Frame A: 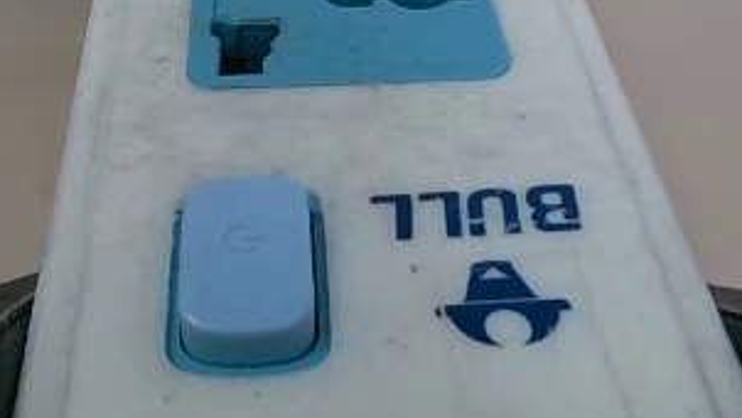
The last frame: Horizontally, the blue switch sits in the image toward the left.
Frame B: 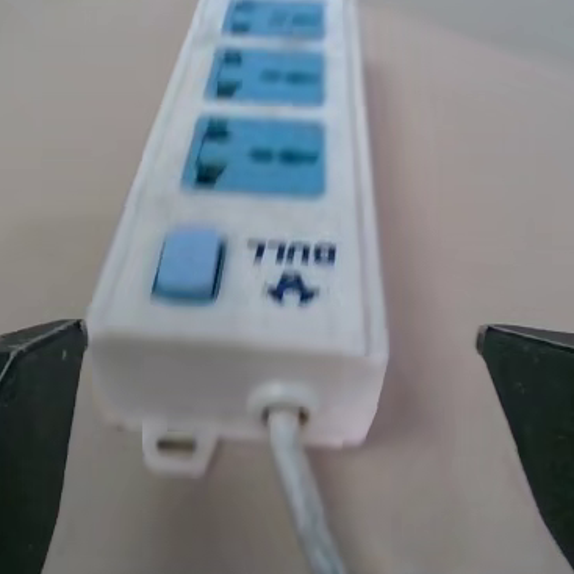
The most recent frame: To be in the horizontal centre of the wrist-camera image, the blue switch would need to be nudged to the right.
